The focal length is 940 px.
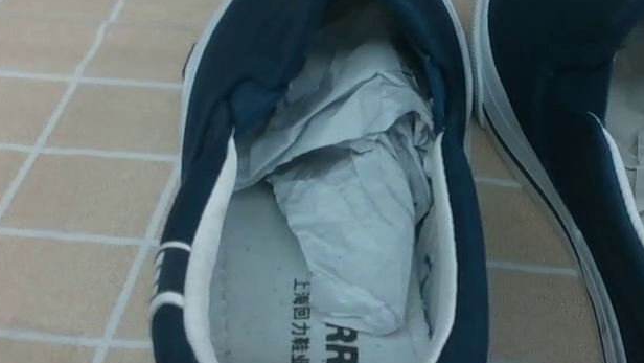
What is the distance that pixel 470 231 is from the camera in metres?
0.218

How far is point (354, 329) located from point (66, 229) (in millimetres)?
113

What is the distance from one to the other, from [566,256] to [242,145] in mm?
109

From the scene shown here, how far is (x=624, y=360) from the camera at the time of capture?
0.731 feet

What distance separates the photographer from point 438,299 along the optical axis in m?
0.212

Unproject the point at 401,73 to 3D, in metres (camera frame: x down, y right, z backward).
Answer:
(-0.029, 0.021, -0.253)

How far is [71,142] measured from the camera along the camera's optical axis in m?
0.338

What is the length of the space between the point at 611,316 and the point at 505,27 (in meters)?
0.109

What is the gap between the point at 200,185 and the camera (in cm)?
22.6

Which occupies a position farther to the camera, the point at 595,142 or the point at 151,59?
the point at 151,59

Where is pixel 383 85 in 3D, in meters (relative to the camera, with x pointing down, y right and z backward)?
(-0.026, 0.016, -0.253)

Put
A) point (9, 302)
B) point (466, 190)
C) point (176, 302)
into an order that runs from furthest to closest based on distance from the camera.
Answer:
point (9, 302)
point (466, 190)
point (176, 302)

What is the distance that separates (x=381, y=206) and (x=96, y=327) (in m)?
0.089

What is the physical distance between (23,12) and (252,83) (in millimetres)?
179

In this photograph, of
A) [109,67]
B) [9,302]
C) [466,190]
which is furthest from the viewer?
[109,67]

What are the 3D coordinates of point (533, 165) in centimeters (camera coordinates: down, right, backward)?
(-0.5, 6.5, -28.7)

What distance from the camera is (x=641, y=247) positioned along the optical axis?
205 millimetres

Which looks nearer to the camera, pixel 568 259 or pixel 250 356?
pixel 250 356

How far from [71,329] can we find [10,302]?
2.1 cm

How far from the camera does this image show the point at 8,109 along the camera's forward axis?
353mm

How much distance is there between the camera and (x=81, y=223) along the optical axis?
30.8 cm

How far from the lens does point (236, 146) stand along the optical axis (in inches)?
9.61
